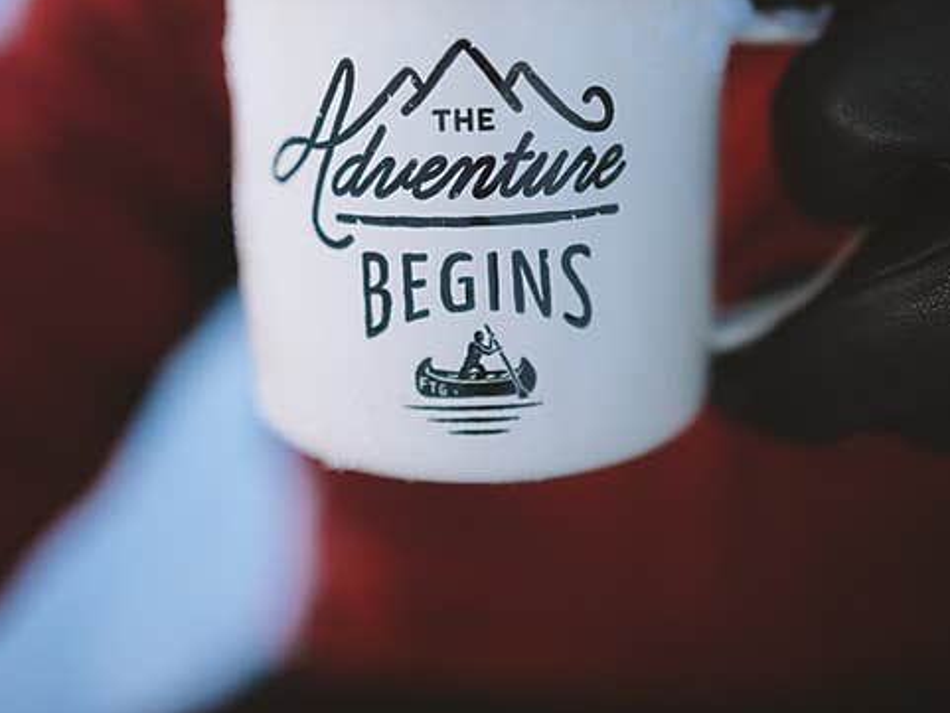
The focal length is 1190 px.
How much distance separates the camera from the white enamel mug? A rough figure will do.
Depth: 17 centimeters.
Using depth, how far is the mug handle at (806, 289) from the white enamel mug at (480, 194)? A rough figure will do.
approx 7 centimeters
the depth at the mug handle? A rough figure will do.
It's about 22 centimeters away.
